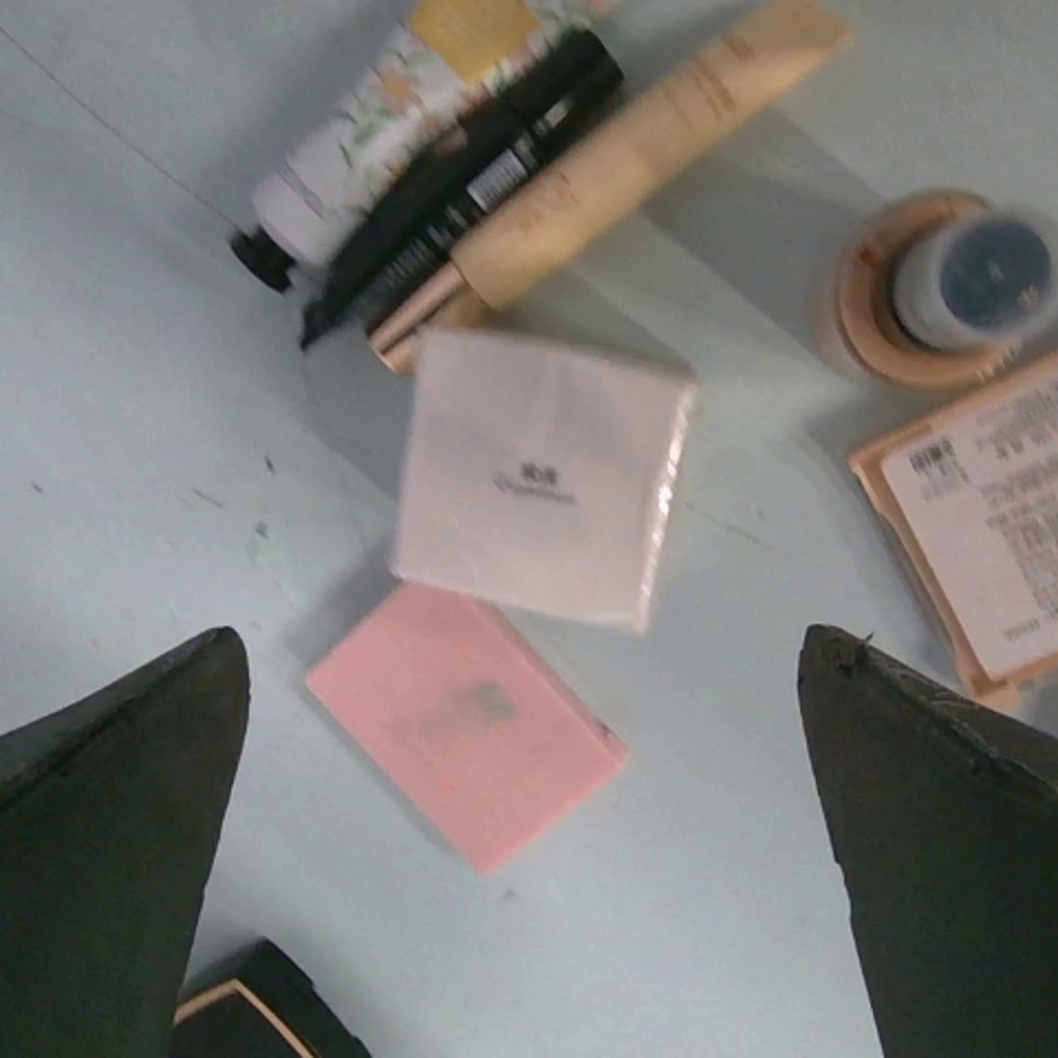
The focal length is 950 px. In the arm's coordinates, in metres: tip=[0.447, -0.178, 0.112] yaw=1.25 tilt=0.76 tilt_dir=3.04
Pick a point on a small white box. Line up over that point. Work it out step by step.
Small white box: at (545, 477)
Going straight down, the gripper lands at: (573, 583)
Error right in the picture ≈ -0.005 m
Error up in the picture ≈ 0.022 m
Picture right, in the arm's axes = (cos(yaw), sin(yaw)) = (cos(1.25), sin(1.25)) = (0.315, 0.949)
Picture up, in the arm's axes = (-sin(yaw), cos(yaw)) = (-0.949, 0.315)
Move = error right × picture right + error up × picture up = -0.005 × (0.315, 0.949) + 0.022 × (-0.949, 0.315) = (-0.022, 0.002) m
Target = tip + move = (0.447, -0.178) + (-0.022, 0.002) = (0.425, -0.176) m
Distance to move = √((-0.022)² + 0.002²) = 0.022 m
Already lined up (within 0.02 m)? 0.022 ≥ 0.02, so no
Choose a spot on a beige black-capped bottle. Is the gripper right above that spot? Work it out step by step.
Beige black-capped bottle: at (942, 283)
Going straight down, the gripper lands at: (573, 583)
Error right in the picture ≈ 0.061 m
Error up in the picture ≈ 0.055 m
Picture right, in the arm's axes = (cos(yaw), sin(yaw)) = (cos(1.25), sin(1.25)) = (0.315, 0.949)
Picture up, in the arm's axes = (-sin(yaw), cos(yaw)) = (-0.949, 0.315)
Move = error right × picture right + error up × picture up = 0.061 × (0.315, 0.949) + 0.055 × (-0.949, 0.315) = (-0.033, 0.075) m
Target = tip + move = (0.447, -0.178) + (-0.033, 0.075) = (0.414, -0.103) m
Distance to move = √((-0.033)² + 0.075²) = 0.082 m
Lined up (within 0.02 m)? 0.082 ≥ 0.02, so no
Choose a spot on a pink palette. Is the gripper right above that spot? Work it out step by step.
Pink palette: at (466, 724)
Going straight down, the gripper lands at: (573, 583)
Error right in the picture ≈ -0.034 m
Error up in the picture ≈ -0.046 m
Picture right, in the arm's axes = (cos(yaw), sin(yaw)) = (cos(1.25), sin(1.25)) = (0.315, 0.949)
Picture up, in the arm's axes = (-sin(yaw), cos(yaw)) = (-0.949, 0.315)
Move = error right × picture right + error up × picture up = -0.034 × (0.315, 0.949) + (-0.046) × (-0.949, 0.315) = (0.033, -0.047) m
Target = tip + move = (0.447, -0.178) + (0.033, -0.047) = (0.480, -0.225) m
Distance to move = √(0.033² + (-0.047)²) = 0.057 m
Lined up (within 0.02 m)? 0.057 ≥ 0.02, so no
